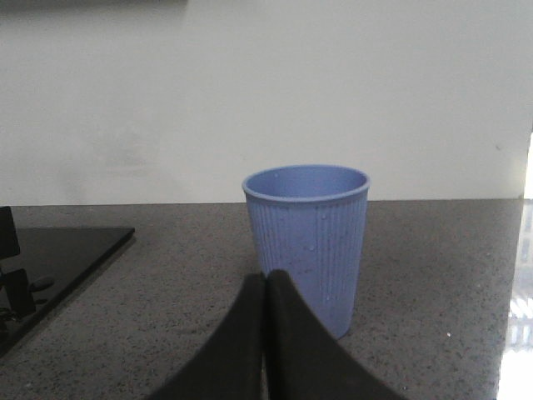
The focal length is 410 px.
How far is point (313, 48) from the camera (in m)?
0.495
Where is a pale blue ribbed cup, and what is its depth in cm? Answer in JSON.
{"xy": [306, 208], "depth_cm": 22.5}
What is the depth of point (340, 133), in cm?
51.5
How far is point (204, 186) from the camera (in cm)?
55.8
